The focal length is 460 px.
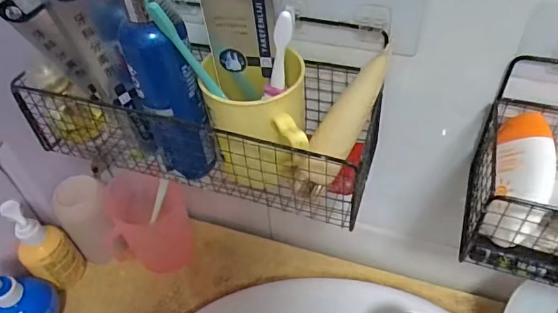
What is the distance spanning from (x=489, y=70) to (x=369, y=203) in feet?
0.692

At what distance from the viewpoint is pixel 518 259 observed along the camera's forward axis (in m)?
0.329

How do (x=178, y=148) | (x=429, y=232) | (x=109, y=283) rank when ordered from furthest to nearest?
(x=109, y=283) → (x=429, y=232) → (x=178, y=148)

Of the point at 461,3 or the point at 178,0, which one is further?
the point at 178,0

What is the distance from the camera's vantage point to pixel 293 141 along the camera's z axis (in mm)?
328

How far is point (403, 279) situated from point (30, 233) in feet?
1.408

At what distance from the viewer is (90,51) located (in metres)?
0.339

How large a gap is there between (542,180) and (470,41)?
0.361 ft

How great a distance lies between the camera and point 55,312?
0.530 m

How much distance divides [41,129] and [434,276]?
459mm

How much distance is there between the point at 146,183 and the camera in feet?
1.862

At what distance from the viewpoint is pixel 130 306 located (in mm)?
541

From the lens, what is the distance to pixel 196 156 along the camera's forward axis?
15.24 inches

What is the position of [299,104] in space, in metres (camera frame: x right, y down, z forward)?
(0.016, -0.043, 0.376)

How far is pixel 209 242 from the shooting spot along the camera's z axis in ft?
1.913

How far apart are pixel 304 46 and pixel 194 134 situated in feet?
0.385

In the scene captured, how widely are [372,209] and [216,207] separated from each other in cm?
20.0

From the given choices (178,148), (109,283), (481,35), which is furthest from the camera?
(109,283)

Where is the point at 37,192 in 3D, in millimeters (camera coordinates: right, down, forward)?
(-285, 43, 544)

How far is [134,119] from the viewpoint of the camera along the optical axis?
0.391 m

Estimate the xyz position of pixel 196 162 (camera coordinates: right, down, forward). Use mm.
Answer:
(-70, 5, 391)

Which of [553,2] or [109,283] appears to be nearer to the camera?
[553,2]

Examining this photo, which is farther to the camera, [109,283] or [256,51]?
[109,283]
